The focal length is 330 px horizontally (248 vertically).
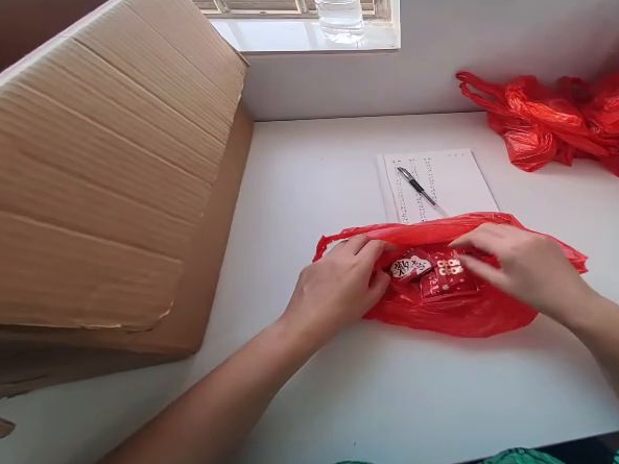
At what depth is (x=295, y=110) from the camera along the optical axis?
662 millimetres

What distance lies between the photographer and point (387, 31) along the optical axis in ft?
1.52

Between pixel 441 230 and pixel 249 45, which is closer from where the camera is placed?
pixel 441 230

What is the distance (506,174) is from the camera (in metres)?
0.50

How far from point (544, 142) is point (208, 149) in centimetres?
43.9

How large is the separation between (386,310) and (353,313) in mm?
45

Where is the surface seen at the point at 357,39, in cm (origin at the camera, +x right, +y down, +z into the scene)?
(5.9, -39.2, 46.0)

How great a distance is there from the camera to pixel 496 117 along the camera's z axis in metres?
0.48

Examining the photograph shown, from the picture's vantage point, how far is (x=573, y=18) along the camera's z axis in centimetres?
37.4

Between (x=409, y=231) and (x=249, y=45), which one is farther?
(x=249, y=45)

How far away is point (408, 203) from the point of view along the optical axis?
444mm

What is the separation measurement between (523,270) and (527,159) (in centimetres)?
29.7

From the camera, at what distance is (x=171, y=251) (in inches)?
11.92

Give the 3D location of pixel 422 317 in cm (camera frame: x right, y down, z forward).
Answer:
(11.3, 11.7, 34.6)

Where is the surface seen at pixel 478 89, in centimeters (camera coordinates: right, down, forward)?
(25.9, -30.3, 44.5)

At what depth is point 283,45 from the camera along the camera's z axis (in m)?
0.60

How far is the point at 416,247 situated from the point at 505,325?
0.14 meters

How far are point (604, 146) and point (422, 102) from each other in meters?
0.34

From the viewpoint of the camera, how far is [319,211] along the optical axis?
672 mm

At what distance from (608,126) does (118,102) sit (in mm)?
556
